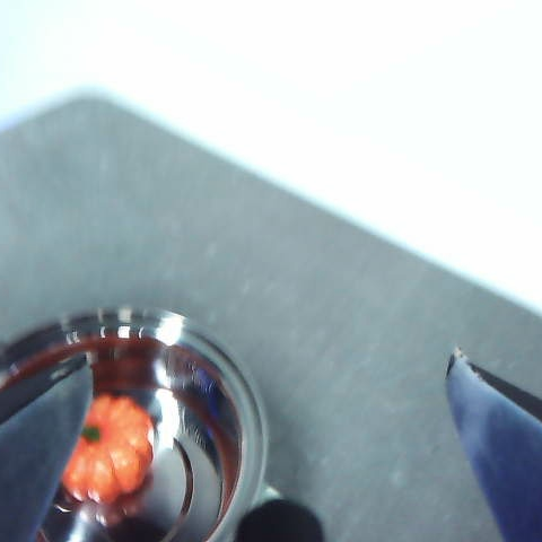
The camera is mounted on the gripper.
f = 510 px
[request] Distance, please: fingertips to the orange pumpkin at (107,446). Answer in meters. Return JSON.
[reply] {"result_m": 0.306}
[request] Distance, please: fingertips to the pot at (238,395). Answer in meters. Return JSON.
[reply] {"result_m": 0.288}
